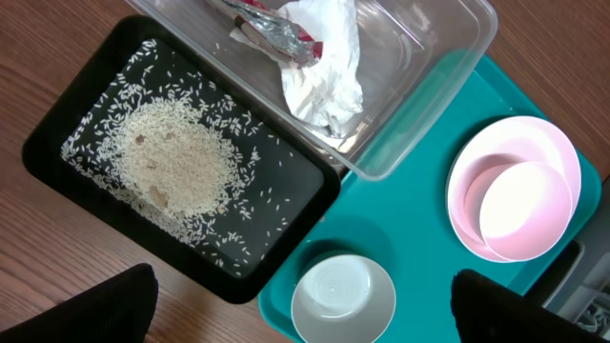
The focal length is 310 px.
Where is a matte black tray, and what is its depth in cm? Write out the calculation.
Location: (287, 176)
Endpoints: (73, 81), (290, 252)
Apparent size = sqrt((290 - 73)**2 + (252 - 81)**2) = 276 px
Physical size ~ 29.5 cm
Distance = focal length * physical size / apparent size = 310 * 29.5 / 276 = 33.1 cm
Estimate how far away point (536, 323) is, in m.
0.06
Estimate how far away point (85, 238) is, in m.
0.34
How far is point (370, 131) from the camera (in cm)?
36.0
